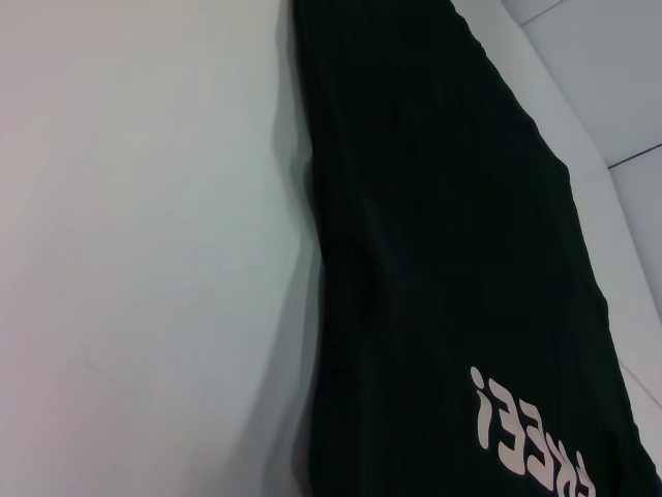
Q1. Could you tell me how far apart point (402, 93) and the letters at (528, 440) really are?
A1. roughly 244 mm

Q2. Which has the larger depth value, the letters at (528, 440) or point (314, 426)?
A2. the letters at (528, 440)

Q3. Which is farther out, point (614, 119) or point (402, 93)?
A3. point (614, 119)

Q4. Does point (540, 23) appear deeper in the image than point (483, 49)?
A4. yes

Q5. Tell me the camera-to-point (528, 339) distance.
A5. roughly 464 mm

